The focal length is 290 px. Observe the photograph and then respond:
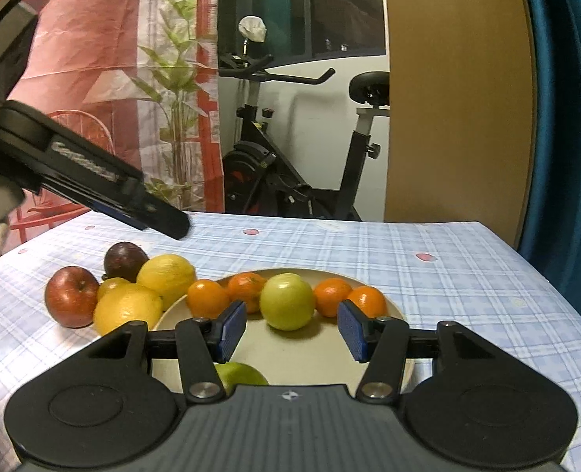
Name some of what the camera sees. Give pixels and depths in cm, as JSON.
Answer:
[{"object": "beige plate", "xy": [312, 351], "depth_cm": 21.9}, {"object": "red apple", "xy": [71, 296], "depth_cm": 21.3}, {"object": "dark purple fruit", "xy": [125, 261], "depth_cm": 27.2}, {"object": "green apple", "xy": [287, 301], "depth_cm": 22.8}]

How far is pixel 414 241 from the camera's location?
42.4cm

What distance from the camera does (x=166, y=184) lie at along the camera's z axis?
114.2cm

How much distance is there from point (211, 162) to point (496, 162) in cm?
113.5

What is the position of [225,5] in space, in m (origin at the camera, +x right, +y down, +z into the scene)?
(-0.433, -1.526, 1.473)

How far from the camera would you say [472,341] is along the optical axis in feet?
0.233

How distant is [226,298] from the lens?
245 mm

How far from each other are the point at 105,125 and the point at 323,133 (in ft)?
3.261

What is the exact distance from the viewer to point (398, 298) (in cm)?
28.9

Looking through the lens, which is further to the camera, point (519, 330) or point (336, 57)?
point (336, 57)

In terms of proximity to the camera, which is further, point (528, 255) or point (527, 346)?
point (528, 255)

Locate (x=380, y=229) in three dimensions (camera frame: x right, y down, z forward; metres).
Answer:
(0.149, -0.010, 0.475)

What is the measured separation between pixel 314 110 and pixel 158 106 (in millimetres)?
754

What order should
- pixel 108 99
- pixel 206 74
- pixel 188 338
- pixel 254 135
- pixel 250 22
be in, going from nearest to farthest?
pixel 188 338
pixel 108 99
pixel 206 74
pixel 254 135
pixel 250 22

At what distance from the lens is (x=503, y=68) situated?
0.377 metres

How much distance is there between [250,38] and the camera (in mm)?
1507

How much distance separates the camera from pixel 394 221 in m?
0.648

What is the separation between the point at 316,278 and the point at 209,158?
3.693 ft
